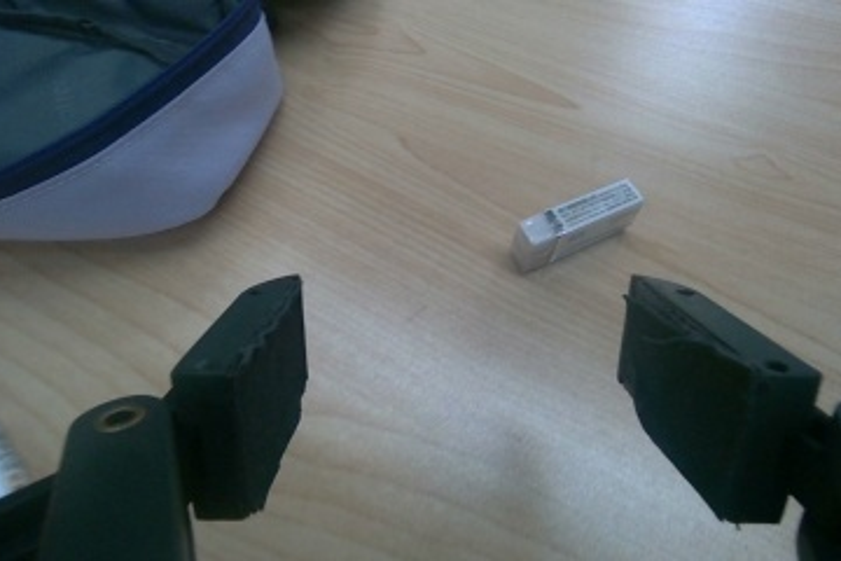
(1) Where is the blue zip located with respect to the camera? Answer as x, y, z in inches, with axes x forward, y left, z up.
Solution: (5.3, 3.9, 1.2)
(2) Please provide the camera-relative position of the eraser as an (x, y, z) triple in inches, using the convention x forward, y left, z up.
Solution: (6.4, -2.1, 0.8)
